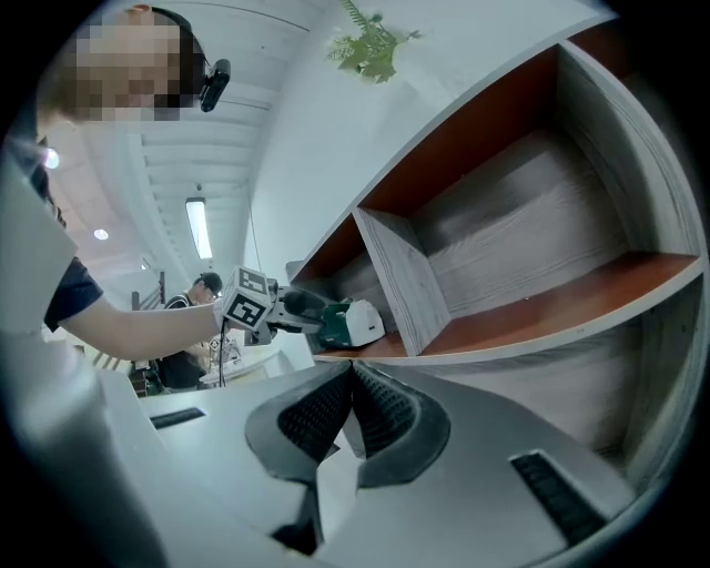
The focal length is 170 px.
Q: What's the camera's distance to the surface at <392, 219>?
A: It's 25.9 cm away.
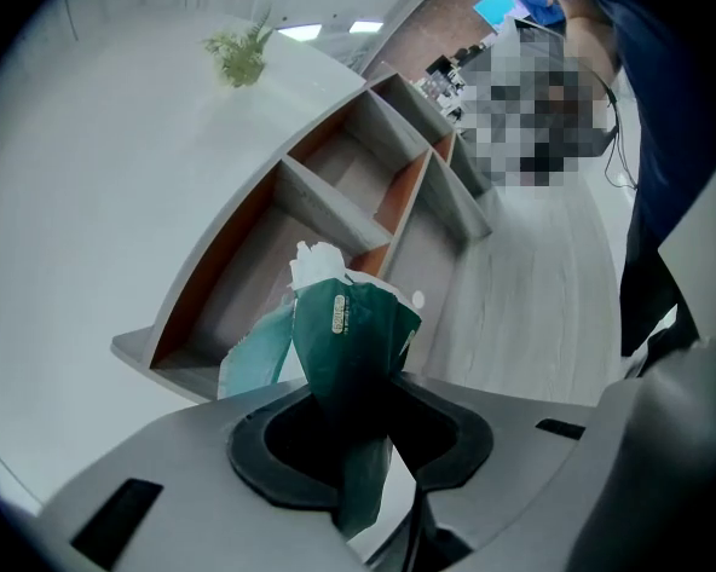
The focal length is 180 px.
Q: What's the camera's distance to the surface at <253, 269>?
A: It's 29.8 cm away.
